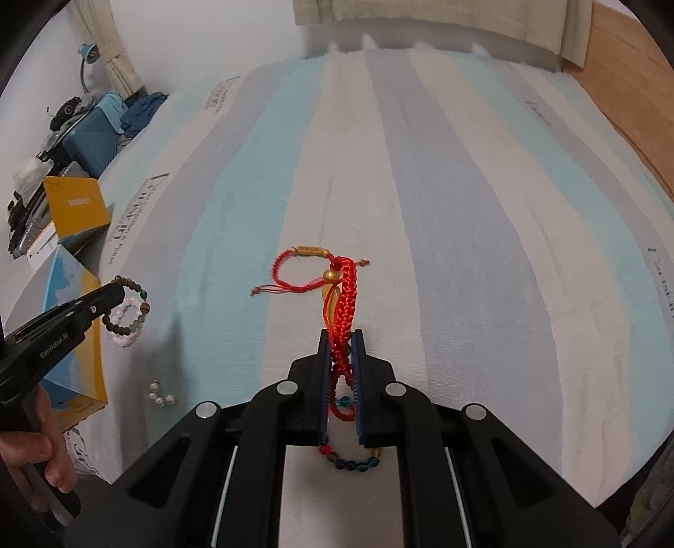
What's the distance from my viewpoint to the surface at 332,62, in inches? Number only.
26.8

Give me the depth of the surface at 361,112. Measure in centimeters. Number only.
47.9

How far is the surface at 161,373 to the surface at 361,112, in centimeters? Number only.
58.0

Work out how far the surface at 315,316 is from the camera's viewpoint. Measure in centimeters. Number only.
24.2

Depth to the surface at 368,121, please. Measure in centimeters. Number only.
45.6

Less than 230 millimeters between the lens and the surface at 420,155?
No

